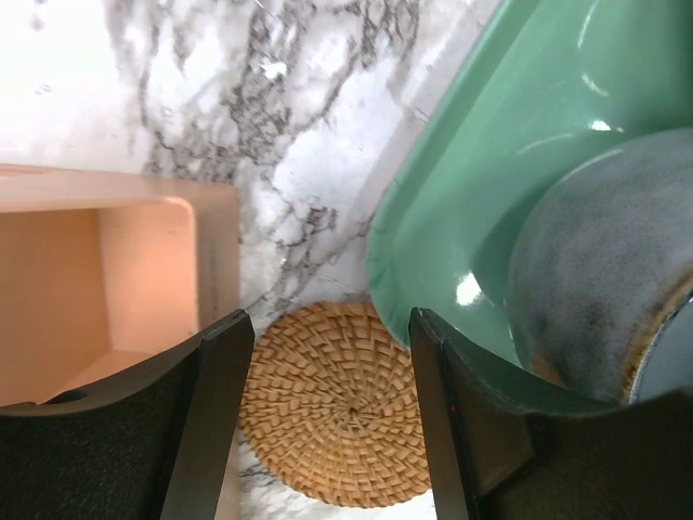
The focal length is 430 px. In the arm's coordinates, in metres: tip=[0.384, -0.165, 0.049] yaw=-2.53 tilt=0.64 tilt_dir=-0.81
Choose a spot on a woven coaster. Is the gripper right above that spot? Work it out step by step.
Woven coaster: pixel (330, 417)
Spot straight below the gripper: (341, 291)
Error right in the image ~ -0.006 m
Error up in the image ~ -0.058 m
Image right, in the arm's axes = (cos(yaw), sin(yaw)) = (cos(-2.53), sin(-2.53)) = (-0.819, -0.574)
Image up, in the arm's axes = (-sin(yaw), cos(yaw)) = (0.574, -0.819)
Move = error right * image right + error up * image up = -0.006 * (-0.819, -0.574) + (-0.058) * (0.574, -0.819) = (-0.028, 0.051) m
Target = tip + move = (0.384, -0.165) + (-0.028, 0.051) = (0.356, -0.114) m
Length of the move = sqrt((-0.028)**2 + 0.051**2) = 0.058 m
Lined up (within 0.02 m)? 0.058 >= 0.02, so no
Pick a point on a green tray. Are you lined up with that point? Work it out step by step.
Green tray: pixel (561, 81)
Spot straight below the gripper: (341, 291)
Error right in the image ~ 0.079 m
Error up in the image ~ 0.080 m
Image right, in the arm's axes = (cos(yaw), sin(yaw)) = (cos(-2.53), sin(-2.53)) = (-0.819, -0.574)
Image up, in the arm's axes = (-sin(yaw), cos(yaw)) = (0.574, -0.819)
Move = error right * image right + error up * image up = 0.079 * (-0.819, -0.574) + 0.080 * (0.574, -0.819) = (-0.019, -0.111) m
Target = tip + move = (0.384, -0.165) + (-0.019, -0.111) = (0.365, -0.276) m
Length of the move = sqrt((-0.019)**2 + (-0.111)**2) = 0.113 m
Lined up (within 0.02 m)? 0.113 >= 0.02, so no
